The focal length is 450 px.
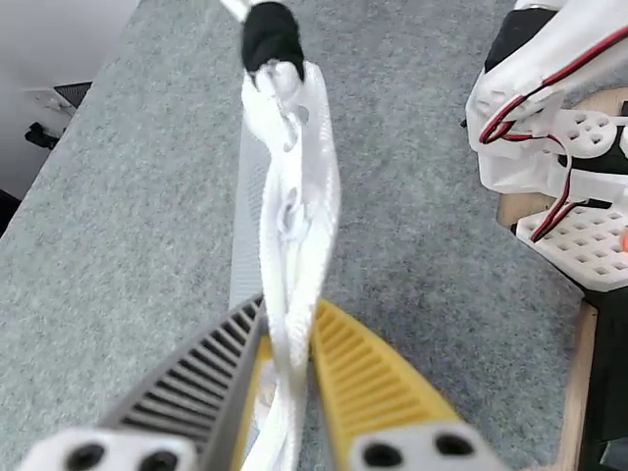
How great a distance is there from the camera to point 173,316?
1.152 ft

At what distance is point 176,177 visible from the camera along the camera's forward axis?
1.362 feet

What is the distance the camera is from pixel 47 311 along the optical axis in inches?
16.10

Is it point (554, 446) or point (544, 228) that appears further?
point (544, 228)

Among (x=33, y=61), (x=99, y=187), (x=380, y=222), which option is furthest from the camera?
(x=33, y=61)

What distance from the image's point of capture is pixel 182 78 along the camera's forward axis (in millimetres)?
471

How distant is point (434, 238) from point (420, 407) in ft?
0.73

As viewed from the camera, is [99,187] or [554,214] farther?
[99,187]

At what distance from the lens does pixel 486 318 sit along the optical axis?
26.4 cm

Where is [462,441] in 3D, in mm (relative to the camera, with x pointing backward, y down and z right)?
(-76, 36, 27)

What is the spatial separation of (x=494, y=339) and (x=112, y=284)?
1.008ft

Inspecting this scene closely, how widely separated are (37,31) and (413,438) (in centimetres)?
142.1

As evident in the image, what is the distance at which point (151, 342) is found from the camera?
0.35 metres

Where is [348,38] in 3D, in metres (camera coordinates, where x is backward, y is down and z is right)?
(-0.398, -0.170, 0.041)

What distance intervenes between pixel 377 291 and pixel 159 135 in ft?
0.92

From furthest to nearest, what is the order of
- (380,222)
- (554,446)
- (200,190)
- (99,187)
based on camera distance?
(99,187), (200,190), (380,222), (554,446)

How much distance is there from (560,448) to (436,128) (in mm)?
214

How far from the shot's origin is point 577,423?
0.747 feet

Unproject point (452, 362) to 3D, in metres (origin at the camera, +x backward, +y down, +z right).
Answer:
(-0.261, 0.078, 0.087)

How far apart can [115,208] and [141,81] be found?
0.520 feet

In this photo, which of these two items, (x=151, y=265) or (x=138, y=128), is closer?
(x=151, y=265)

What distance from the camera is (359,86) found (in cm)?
37.1

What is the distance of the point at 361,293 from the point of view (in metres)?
0.30
